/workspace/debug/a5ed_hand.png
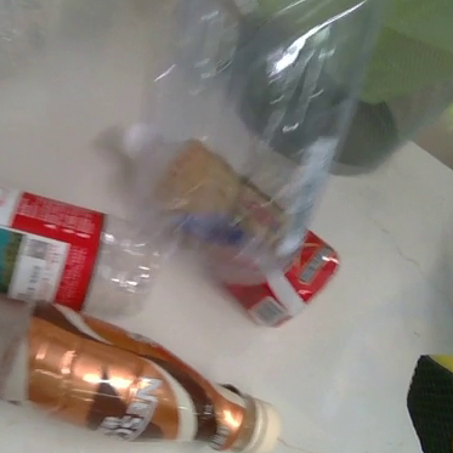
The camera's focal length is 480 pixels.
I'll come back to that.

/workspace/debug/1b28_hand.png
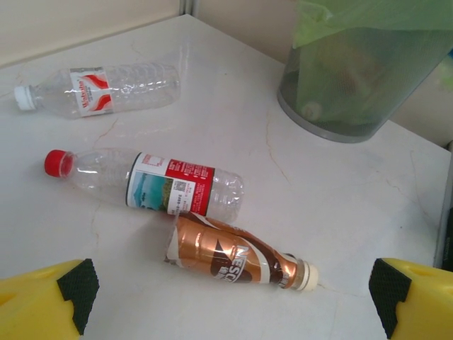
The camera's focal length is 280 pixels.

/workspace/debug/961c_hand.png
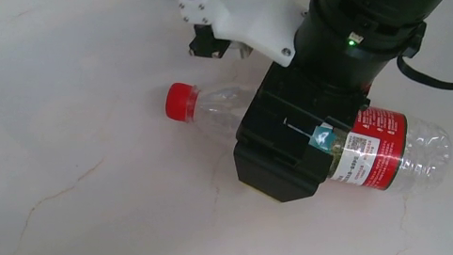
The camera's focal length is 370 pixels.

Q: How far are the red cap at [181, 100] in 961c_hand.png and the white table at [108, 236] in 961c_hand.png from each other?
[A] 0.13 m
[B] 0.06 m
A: [A] 0.13 m
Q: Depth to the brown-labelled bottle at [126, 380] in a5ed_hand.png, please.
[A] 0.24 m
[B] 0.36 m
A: [A] 0.24 m
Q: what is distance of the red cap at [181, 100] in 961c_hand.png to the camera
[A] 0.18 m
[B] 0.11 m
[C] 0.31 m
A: [C] 0.31 m
